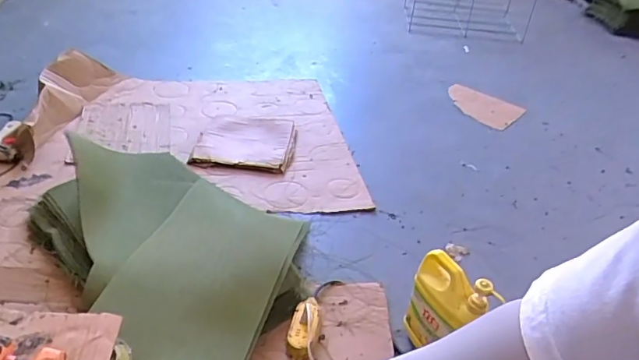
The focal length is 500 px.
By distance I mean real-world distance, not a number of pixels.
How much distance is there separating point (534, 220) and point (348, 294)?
1.920 feet

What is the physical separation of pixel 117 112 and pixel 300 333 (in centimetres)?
99.9

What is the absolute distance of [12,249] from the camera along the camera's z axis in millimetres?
1112

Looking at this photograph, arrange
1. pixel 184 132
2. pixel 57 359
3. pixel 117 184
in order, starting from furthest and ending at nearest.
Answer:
pixel 184 132
pixel 117 184
pixel 57 359

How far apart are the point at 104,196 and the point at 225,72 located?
97.1 centimetres

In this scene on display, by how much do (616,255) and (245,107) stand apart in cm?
151.1

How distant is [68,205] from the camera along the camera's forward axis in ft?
3.574

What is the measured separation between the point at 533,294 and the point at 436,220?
102.3 centimetres

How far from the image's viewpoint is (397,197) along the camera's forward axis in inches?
53.27

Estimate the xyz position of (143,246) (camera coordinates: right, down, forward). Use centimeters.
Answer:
(-36.1, 13.7, 102.9)

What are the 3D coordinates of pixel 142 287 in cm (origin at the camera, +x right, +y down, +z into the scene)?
(-32.9, 20.1, 93.4)

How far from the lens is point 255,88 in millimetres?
1803

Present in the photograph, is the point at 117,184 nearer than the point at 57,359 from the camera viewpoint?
No

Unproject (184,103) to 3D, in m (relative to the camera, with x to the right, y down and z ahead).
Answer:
(-0.447, -0.254, 1.656)

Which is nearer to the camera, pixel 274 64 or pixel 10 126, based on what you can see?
pixel 10 126

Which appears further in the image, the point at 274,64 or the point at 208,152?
the point at 274,64

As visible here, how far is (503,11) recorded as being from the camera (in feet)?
8.472

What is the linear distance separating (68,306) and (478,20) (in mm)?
2188

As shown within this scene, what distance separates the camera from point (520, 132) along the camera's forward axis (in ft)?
5.631

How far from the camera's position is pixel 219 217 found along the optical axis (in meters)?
1.184

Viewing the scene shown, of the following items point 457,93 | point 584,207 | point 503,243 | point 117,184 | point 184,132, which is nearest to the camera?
point 117,184

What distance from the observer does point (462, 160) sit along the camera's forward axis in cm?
151.0

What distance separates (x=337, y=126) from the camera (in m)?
1.620
